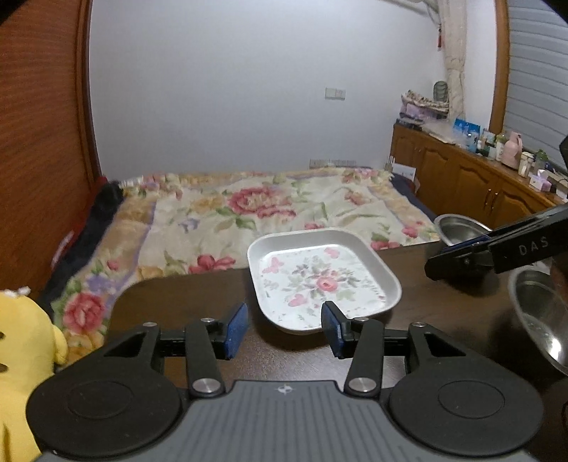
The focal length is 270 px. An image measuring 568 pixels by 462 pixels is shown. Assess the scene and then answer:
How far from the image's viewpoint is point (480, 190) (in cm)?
119.1

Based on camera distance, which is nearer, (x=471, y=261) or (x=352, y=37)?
(x=471, y=261)

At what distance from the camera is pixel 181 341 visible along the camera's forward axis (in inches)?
3.41

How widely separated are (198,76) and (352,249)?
1.710m

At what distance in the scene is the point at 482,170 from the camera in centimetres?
115.0

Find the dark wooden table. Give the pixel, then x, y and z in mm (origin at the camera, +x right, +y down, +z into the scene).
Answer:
(170, 306), at (-117, 58, 243)

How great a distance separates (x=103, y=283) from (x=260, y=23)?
1772mm

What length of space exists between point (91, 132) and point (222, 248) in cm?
72.8

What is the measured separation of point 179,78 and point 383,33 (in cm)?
156.0

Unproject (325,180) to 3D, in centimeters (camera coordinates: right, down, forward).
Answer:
(17.7, -31.7, 122.0)

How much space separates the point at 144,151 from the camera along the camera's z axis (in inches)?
62.88

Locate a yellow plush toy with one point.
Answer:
(25,341)

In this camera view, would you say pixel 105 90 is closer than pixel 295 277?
No

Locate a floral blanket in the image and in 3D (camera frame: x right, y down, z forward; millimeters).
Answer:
(266, 206), at (-79, -154, 979)

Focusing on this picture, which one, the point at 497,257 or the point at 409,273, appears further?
the point at 409,273

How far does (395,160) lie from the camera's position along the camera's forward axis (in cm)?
202.4

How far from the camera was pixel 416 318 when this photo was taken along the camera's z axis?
0.787ft

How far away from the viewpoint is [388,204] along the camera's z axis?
105.3 centimetres

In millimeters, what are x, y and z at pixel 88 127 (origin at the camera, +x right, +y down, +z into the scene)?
(-763, -462, 717)

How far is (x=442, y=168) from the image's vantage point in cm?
149.0
